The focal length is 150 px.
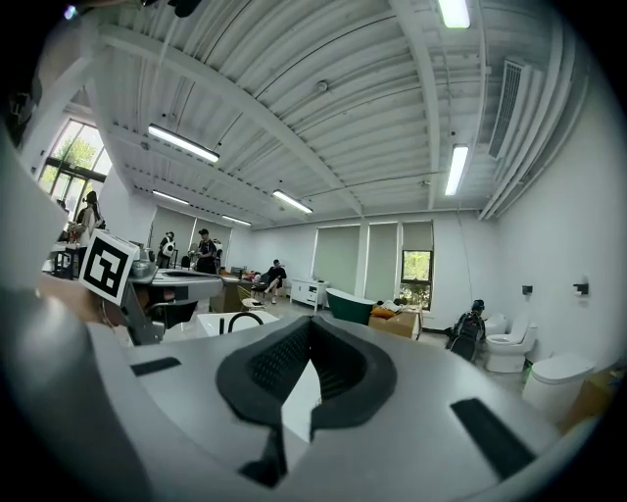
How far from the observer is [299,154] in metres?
1.86

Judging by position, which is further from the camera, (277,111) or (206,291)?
(277,111)

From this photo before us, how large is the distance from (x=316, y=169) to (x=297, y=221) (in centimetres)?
298.3

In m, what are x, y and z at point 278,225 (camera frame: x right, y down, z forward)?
(-1.288, -0.817, 5.454)

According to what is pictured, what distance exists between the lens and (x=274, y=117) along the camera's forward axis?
140.3cm

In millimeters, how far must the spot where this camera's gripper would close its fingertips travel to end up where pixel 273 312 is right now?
3617

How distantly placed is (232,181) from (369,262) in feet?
12.47

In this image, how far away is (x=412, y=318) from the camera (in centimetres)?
178.6

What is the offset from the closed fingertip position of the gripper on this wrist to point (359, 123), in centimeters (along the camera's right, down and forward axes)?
(55.4, -152.0, 130.5)

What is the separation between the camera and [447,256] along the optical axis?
8.291 feet

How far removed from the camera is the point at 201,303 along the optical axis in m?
2.64

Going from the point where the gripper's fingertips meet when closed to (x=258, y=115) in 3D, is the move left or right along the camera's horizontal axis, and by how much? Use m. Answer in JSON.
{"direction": "left", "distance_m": 0.595}

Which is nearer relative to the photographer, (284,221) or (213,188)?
(213,188)

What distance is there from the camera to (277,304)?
3.97m

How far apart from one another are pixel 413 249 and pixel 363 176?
2083 millimetres

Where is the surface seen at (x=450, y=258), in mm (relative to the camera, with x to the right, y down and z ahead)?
(2919, 249, 2475)

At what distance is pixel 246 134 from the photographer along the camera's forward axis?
1.73m

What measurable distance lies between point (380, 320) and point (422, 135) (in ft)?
8.81

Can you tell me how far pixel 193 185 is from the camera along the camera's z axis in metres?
3.28

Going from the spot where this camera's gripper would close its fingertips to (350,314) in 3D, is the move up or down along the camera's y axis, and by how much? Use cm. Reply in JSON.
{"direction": "down", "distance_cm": 142.4}

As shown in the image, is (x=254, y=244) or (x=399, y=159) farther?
(x=254, y=244)

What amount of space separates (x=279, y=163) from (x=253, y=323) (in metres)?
2.47

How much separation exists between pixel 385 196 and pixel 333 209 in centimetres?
148.2

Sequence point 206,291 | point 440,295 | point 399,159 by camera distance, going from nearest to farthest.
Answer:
point 206,291 → point 399,159 → point 440,295

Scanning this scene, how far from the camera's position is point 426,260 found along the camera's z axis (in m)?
2.91

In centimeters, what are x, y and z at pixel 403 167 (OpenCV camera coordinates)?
(142.4, -125.6, 196.0)

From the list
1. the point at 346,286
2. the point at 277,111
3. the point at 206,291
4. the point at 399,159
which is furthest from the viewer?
the point at 346,286
